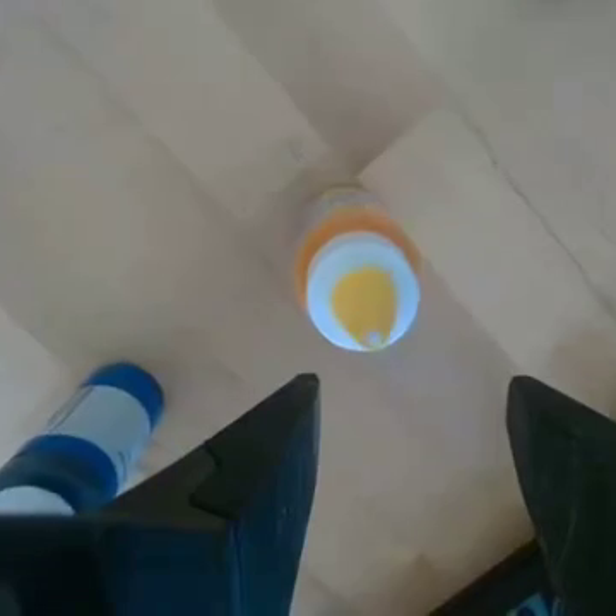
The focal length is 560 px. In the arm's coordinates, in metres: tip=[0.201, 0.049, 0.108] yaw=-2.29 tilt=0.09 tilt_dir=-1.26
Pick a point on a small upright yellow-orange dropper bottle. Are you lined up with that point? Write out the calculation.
Small upright yellow-orange dropper bottle: at (358, 293)
Spot straight below the gripper: (375, 266)
Offset right in the picture: about -0.011 m
Offset up in the picture: about 0.016 m, ignoring height (the point only appears below the landing spot because of the viewpoint)
Picture right, in the arm's axes = (cos(yaw), sin(yaw)) = (cos(-2.29), sin(-2.29)) = (-0.659, -0.752)
Picture up, in the arm's axes = (-sin(yaw), cos(yaw)) = (0.752, -0.659)
Move = offset right * picture right + offset up * picture up = -0.011 * (-0.659, -0.752) + 0.016 * (0.752, -0.659) = (0.019, -0.002) m
Goal = tip + move = (0.201, 0.049) + (0.019, -0.002) = (0.220, 0.047) m
Distance to move = sqrt(0.019^2 + (-0.002)^2) = 0.019 m
Lined up (within 0.02 m)? 0.019 < 0.02, so yes
